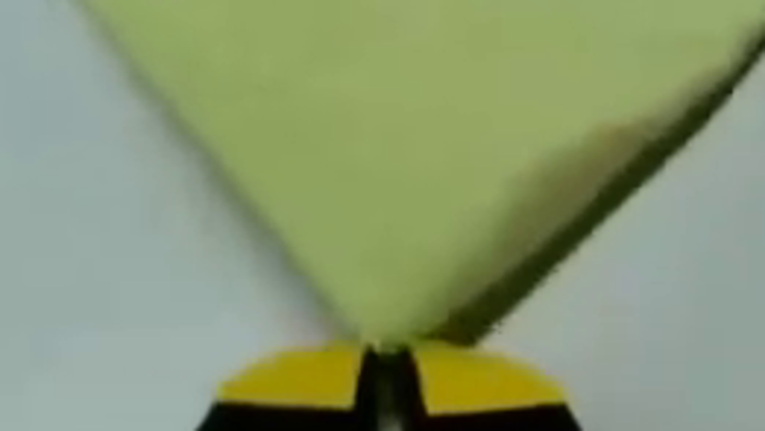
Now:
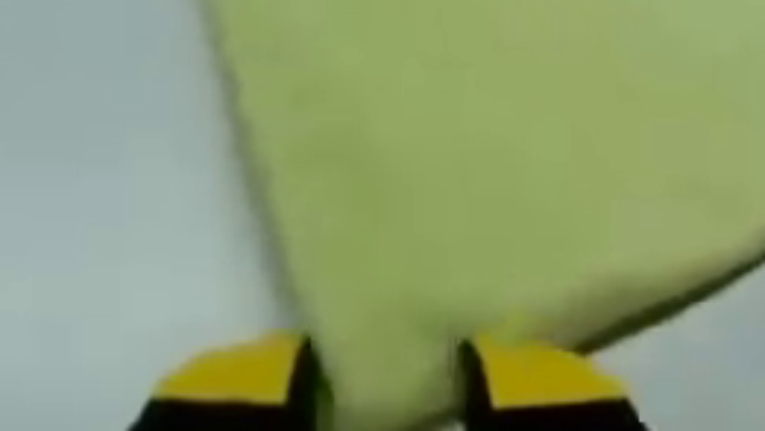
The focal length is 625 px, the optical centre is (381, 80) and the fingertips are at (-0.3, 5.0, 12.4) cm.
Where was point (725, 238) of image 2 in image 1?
[701, 60]
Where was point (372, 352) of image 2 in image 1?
[383, 288]
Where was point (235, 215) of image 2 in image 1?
[222, 227]
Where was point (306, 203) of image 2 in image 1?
[277, 189]
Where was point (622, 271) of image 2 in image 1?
[607, 122]
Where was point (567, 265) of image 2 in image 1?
[544, 144]
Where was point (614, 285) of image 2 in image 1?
[606, 133]
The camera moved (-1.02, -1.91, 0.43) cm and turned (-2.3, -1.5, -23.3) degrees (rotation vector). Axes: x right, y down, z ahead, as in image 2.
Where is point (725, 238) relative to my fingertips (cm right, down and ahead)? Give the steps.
Match in image 1: (701, 60)
Lens distortion: too large to triangulate
Estimated depth ≈ 17.2 cm
Right of the camera ≈ 10.9 cm
Down from the camera ≈ 5.0 cm
Offset = (right, down, depth) - fingertips = (10.9, 5.0, 17.2) - (-0.3, 5.0, 12.4) = (11.2, 0.0, 4.8) cm
Would closing now pinch that exact spot? no
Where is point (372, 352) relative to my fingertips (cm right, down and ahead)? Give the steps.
Match in image 1: (383, 288)
Lens distortion: too large to triangulate
Estimated depth ≈ 12.1 cm
Right of the camera ≈ -0.2 cm
Down from the camera ≈ 5.7 cm
Offset = (right, down, depth) - fingertips = (-0.2, 5.7, 12.1) - (-0.3, 5.0, 12.4) = (0.1, 0.7, -0.3) cm
Would closing now pinch that exact spot? yes
